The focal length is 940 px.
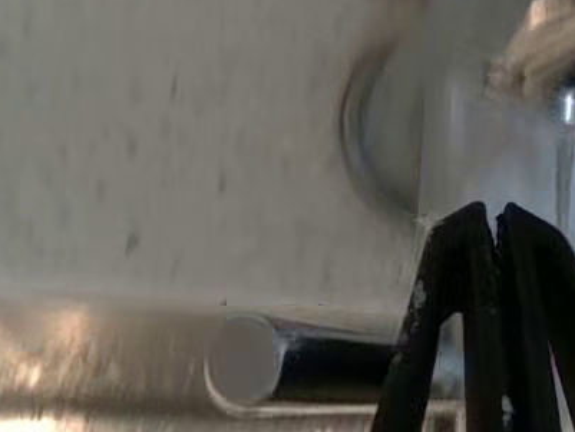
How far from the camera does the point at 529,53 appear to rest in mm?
166

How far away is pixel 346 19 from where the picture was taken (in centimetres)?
25.8

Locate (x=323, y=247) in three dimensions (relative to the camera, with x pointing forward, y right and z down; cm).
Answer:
(24.9, 1.0, 0.9)

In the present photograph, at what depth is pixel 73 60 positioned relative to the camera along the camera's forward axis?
9.68 inches

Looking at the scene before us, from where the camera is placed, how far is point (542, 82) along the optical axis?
166 millimetres

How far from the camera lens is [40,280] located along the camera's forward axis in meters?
0.234

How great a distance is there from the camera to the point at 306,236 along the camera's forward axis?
0.249 m

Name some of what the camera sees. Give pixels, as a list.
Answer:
- small lever (296, 365)

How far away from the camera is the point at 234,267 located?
24.5 cm

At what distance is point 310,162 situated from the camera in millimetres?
253
